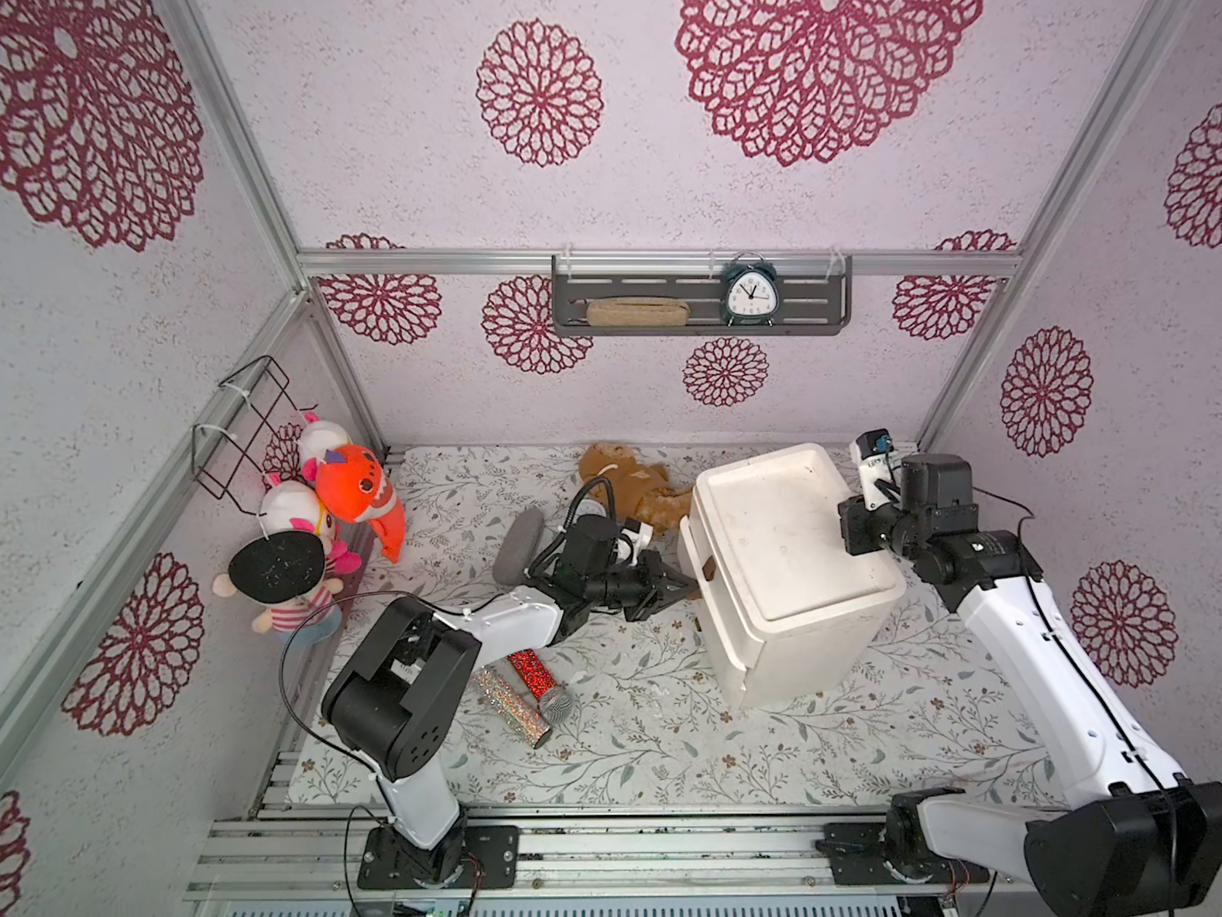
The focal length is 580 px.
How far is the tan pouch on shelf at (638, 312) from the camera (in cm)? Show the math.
Edge pixels: (585, 312), (690, 312)
Real size ~ 16.6 cm
Size in the image = 690 - 585 = 105 px
Depth = focal length * real size / size in the image = 580 * 16.6 / 105 = 91.7 cm
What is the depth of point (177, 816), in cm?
72.6
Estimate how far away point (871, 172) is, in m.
0.858
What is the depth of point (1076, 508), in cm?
87.6
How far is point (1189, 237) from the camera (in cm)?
69.5
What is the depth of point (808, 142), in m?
0.833
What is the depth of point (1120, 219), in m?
0.784
